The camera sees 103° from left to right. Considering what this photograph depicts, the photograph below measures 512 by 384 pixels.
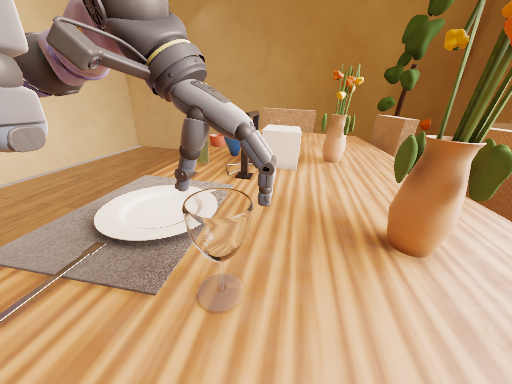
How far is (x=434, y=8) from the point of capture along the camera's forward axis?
200.8 centimetres

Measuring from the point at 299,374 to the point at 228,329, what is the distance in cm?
9.5

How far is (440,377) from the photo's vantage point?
8.92 inches

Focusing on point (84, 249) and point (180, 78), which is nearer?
point (180, 78)

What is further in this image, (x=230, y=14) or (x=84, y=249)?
(x=230, y=14)

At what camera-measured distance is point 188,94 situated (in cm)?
19.6

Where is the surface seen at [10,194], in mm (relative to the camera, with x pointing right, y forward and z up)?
(-2540, 2111, -26)

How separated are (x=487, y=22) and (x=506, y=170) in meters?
4.320

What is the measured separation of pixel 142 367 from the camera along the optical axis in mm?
222

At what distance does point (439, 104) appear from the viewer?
321.5 centimetres

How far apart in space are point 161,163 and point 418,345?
140.52 inches

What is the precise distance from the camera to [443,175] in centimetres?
34.1

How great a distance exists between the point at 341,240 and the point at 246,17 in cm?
394.2

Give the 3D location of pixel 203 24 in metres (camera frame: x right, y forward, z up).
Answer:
(-0.851, 3.306, 2.715)

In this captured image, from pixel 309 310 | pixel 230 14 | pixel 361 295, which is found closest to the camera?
pixel 309 310

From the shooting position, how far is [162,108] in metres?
3.965

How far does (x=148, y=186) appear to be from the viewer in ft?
2.121

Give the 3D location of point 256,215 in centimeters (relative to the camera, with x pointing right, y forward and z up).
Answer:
(0.1, 52.5, -6.1)

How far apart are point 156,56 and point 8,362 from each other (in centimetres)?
35.7

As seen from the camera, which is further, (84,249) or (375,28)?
(375,28)

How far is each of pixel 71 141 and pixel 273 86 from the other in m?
3.238

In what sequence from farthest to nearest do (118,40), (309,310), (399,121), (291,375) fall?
(399,121) > (309,310) > (291,375) > (118,40)

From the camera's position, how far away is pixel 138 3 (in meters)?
0.179
